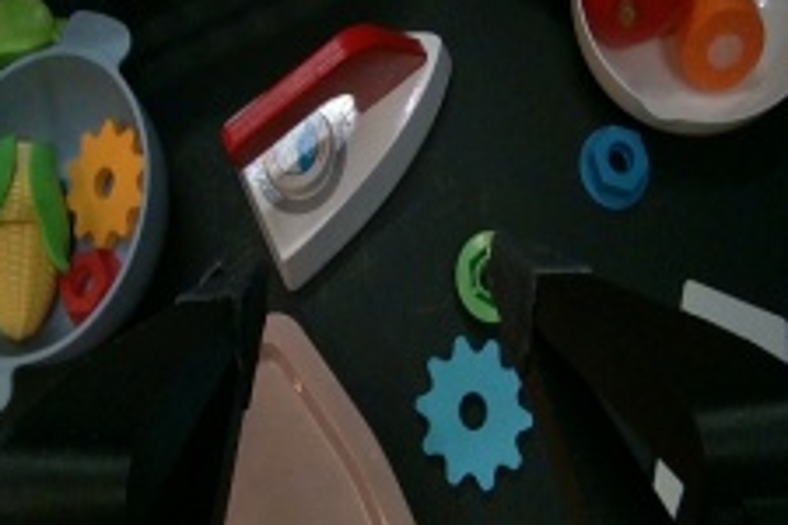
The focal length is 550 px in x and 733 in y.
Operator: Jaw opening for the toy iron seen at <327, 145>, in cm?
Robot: The toy iron seen at <327, 145> is roughly 7.4cm across.
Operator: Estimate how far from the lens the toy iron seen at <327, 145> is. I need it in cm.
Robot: From the viewpoint of this photo, the toy iron seen at <327, 145> is 26.3cm away.
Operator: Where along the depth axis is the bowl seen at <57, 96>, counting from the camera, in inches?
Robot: The estimated depth of the bowl seen at <57, 96> from the camera is 11.4in.
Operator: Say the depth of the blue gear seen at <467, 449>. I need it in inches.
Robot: The blue gear seen at <467, 449> sits 9.8in from the camera.
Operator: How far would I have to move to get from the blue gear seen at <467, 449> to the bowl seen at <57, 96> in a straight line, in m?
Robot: The distance from the blue gear seen at <467, 449> to the bowl seen at <57, 96> is 0.247m.
